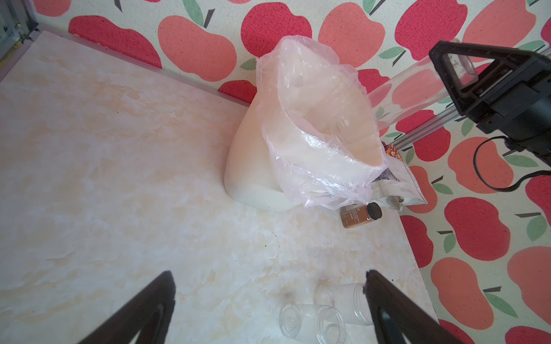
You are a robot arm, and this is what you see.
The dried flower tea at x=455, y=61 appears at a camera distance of 201mm.
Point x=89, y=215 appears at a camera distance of 298mm.
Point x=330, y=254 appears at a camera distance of 520mm.
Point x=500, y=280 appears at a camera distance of 591mm.
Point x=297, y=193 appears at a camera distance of 275mm.
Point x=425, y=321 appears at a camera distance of 65mm.
